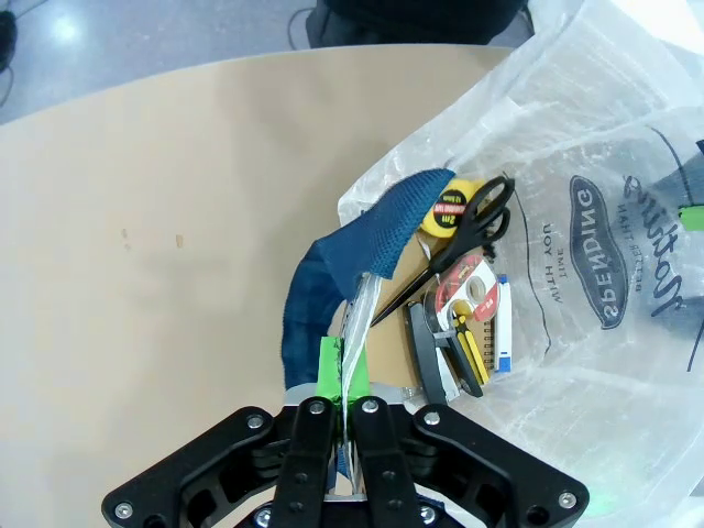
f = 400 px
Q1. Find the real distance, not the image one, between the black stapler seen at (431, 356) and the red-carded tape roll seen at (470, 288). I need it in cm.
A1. Best guess: 7.2 centimeters.

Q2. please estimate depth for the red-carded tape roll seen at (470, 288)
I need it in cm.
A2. 35.9 centimeters or so.

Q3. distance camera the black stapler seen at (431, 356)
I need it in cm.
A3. I'd say 35.3 centimeters.

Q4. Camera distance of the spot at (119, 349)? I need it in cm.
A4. I'd estimate 34.1 centimeters.

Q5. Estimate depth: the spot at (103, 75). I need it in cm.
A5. About 104.1 centimeters.

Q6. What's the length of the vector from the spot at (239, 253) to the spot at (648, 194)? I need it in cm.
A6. Just about 35.0 centimeters.

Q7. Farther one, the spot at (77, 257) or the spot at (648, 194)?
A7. The spot at (77, 257), it's more distant.

